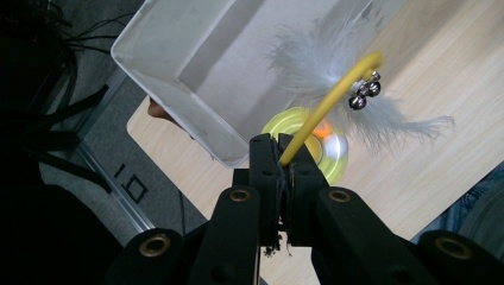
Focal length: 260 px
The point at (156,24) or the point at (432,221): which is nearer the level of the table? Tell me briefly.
Of the point at (156,24) and the point at (432,221), the point at (432,221) is lower.
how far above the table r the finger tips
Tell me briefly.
The tool tip's height over the table is 40.8 cm.
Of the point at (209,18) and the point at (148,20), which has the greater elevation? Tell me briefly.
Of the point at (209,18) and the point at (148,20), the point at (148,20) is higher.
